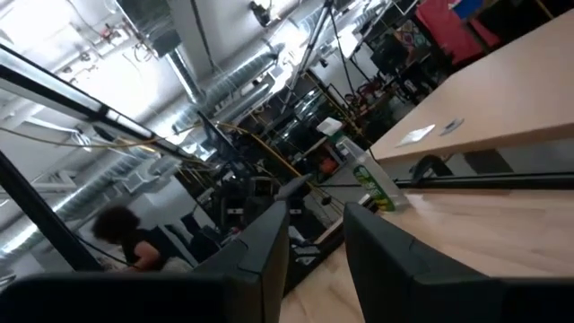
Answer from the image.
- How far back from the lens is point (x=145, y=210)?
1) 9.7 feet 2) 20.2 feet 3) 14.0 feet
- 3
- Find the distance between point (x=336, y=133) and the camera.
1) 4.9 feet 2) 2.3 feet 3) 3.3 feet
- 2
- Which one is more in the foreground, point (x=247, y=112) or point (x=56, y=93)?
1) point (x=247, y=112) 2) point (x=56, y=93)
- 2
